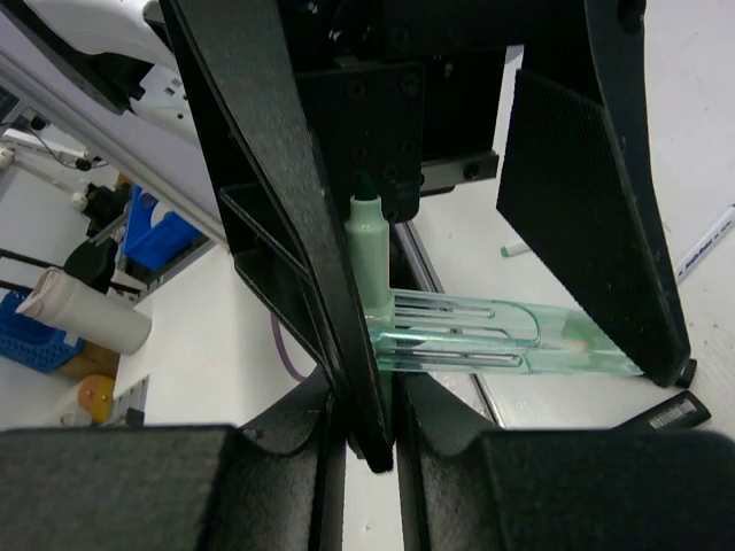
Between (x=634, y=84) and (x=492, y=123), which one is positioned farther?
(x=492, y=123)

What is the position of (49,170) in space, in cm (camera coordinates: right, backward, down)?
(-91.5, -125.1, -31.4)

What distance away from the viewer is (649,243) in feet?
0.313

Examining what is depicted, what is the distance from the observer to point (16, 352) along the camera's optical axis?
2.086m

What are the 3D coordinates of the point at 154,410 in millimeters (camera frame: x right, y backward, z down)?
(-348, -703, 201)

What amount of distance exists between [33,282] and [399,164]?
2281mm

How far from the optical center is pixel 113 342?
79.4 centimetres

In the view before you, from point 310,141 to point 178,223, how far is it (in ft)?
3.321

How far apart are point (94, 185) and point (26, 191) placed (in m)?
1.650

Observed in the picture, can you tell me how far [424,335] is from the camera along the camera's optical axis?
0.350 ft

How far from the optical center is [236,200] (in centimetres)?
11.6

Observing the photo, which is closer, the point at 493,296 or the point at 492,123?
the point at 492,123

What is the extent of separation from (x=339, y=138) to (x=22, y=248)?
2.934 metres

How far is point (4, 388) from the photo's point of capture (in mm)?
2041

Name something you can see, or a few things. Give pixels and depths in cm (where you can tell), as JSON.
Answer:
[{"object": "white pen", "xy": [706, 246], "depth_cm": 38.3}, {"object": "thin green pen", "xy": [365, 246], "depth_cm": 10.1}, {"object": "clear green cap", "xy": [494, 338]}]

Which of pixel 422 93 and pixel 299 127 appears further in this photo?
pixel 422 93

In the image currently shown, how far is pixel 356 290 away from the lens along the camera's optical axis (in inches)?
3.56

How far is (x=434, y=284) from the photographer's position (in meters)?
0.532
